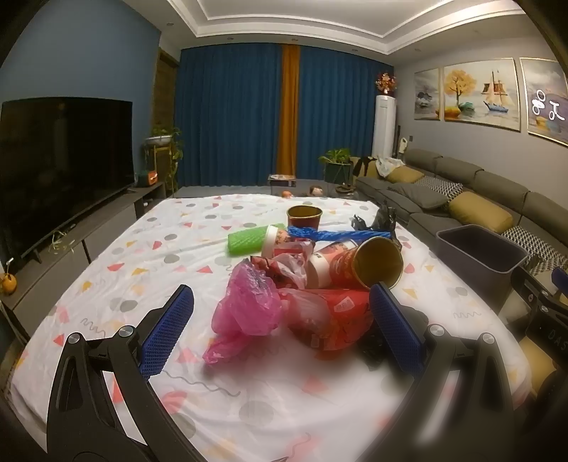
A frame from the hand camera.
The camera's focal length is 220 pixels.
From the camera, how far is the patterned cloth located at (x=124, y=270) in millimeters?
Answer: Judging by eye, the patterned cloth located at (x=124, y=270) is 329 millimeters from the camera.
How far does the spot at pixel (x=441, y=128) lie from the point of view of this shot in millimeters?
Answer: The camera depth at the spot at pixel (x=441, y=128) is 1991 millimeters.
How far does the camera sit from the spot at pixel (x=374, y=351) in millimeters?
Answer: The spot at pixel (x=374, y=351) lies at roughly 201 millimeters from the camera.
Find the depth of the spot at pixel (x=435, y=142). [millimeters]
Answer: The spot at pixel (x=435, y=142) has a depth from the camera of 2183 millimeters.
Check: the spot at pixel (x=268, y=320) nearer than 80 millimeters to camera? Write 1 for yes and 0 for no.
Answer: 0
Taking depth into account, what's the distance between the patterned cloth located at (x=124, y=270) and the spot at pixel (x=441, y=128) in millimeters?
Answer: As the crow flies, the patterned cloth located at (x=124, y=270) to the spot at pixel (x=441, y=128) is 3178 millimeters.
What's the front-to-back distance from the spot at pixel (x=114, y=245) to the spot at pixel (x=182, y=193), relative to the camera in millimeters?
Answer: Taking the spot at pixel (x=114, y=245) as the reference, the spot at pixel (x=182, y=193) is farther away by 2560 millimeters.
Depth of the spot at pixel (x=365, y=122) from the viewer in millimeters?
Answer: Looking through the camera, the spot at pixel (x=365, y=122) is about 3138 millimeters away.
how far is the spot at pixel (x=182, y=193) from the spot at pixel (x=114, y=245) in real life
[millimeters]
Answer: distance from the spot at pixel (x=114, y=245) to the spot at pixel (x=182, y=193) is roughly 2827 millimeters
